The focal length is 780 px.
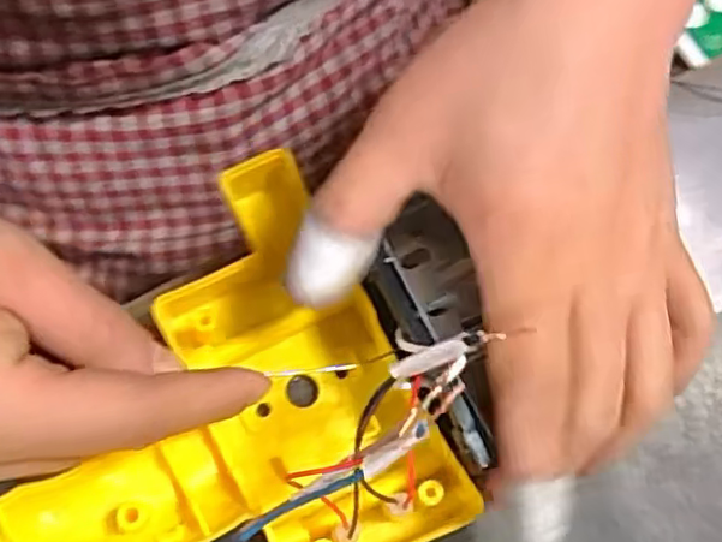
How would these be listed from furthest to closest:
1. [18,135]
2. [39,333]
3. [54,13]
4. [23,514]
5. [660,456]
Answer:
1. [18,135]
2. [54,13]
3. [660,456]
4. [23,514]
5. [39,333]

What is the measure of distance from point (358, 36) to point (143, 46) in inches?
3.71

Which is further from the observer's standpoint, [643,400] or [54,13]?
[54,13]

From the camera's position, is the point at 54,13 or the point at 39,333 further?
the point at 54,13

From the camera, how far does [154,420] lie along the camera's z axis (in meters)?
0.191

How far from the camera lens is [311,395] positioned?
0.246 meters

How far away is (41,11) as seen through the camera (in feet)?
0.877

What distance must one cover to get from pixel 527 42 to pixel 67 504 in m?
0.172

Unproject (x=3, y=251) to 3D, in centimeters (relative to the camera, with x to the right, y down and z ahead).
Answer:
(-8.3, -0.4, 18.4)

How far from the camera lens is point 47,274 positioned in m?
0.190

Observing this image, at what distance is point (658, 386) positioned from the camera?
207 mm

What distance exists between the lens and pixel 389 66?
35.3cm

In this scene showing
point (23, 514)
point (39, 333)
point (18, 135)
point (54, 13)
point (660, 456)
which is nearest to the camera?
point (39, 333)

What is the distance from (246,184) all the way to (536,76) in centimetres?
10.0

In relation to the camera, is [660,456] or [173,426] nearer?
[173,426]

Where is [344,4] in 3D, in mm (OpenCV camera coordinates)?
(-7, -106, 324)

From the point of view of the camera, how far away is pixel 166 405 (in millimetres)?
193

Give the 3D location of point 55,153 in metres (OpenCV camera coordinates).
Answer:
(-0.120, -0.046, 0.315)

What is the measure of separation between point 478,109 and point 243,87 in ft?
0.475

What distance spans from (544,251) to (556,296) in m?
0.012

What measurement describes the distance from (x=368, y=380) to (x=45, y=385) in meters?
0.102

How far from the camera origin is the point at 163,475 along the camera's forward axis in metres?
0.223

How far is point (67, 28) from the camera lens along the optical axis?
0.905 feet
